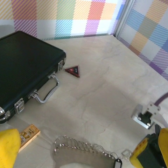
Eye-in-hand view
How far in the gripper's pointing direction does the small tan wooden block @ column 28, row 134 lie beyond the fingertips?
16.1 centimetres
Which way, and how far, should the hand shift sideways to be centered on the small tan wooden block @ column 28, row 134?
13.4 centimetres left
